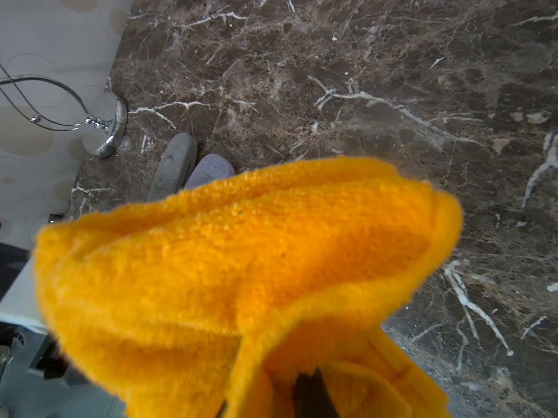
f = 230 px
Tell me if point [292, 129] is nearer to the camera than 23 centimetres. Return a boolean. False
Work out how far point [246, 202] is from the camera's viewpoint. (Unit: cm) 6.1 centimetres.
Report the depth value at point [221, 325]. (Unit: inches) 2.4 inches.
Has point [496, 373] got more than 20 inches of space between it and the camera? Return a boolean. False
